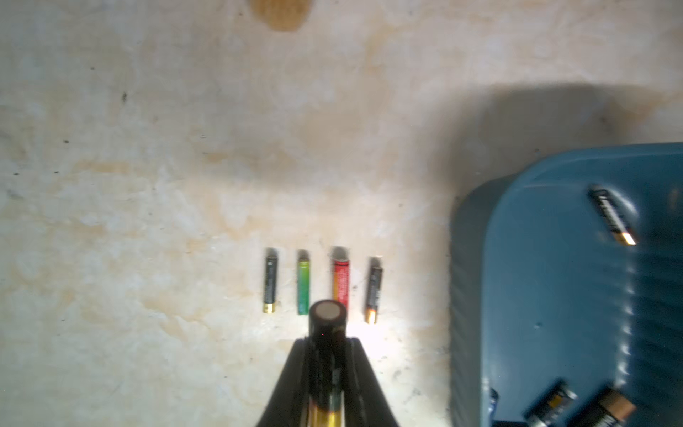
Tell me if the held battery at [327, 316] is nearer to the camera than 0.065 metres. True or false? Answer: false
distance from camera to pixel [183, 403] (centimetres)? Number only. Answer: 21.2
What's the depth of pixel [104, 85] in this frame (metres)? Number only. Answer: 0.196
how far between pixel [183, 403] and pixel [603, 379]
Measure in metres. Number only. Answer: 0.354
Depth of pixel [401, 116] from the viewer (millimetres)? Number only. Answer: 187
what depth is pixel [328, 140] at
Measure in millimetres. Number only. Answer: 191
